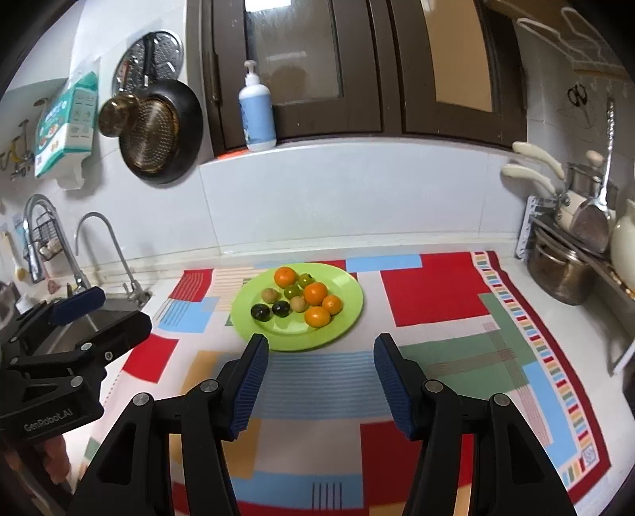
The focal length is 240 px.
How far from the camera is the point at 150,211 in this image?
452mm

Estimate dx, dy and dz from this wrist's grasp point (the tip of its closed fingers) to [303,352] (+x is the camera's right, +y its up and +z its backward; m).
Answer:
(-0.025, -0.073, -0.194)

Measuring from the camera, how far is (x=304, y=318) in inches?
14.74

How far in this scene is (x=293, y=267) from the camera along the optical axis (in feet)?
1.572

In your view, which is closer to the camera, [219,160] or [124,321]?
[124,321]

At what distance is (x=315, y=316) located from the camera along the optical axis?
1.128 feet

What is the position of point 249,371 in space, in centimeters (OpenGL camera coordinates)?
(-2.8, -3.9, -8.7)

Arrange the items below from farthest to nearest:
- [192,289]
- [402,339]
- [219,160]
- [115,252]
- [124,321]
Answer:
[115,252], [192,289], [219,160], [402,339], [124,321]

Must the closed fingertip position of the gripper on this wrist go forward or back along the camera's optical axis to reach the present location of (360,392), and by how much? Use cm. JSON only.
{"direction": "forward", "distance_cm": 13.4}

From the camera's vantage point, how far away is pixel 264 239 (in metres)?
0.493

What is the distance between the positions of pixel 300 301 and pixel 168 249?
1.224 feet

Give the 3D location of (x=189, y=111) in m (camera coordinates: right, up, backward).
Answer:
(-0.233, 0.287, -0.318)

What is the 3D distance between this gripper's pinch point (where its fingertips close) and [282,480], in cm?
18.1

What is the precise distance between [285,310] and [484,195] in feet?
1.517

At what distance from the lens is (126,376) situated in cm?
26.9

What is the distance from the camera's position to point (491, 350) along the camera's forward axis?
10.92 inches

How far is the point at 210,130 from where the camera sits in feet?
1.380

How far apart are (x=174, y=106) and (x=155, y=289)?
0.414m

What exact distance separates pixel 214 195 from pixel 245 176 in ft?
0.253

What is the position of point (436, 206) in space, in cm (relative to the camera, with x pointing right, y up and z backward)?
(23.2, 13.3, -44.2)

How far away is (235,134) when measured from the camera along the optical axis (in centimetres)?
43.0

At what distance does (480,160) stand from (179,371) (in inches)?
25.69

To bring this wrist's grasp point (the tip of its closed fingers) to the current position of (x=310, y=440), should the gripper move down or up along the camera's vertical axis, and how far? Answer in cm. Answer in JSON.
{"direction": "down", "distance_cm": 14.1}

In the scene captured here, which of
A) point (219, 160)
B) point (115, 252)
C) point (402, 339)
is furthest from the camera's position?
point (115, 252)

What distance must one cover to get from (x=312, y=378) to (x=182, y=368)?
0.198 metres

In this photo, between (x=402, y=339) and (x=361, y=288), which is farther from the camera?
(x=361, y=288)
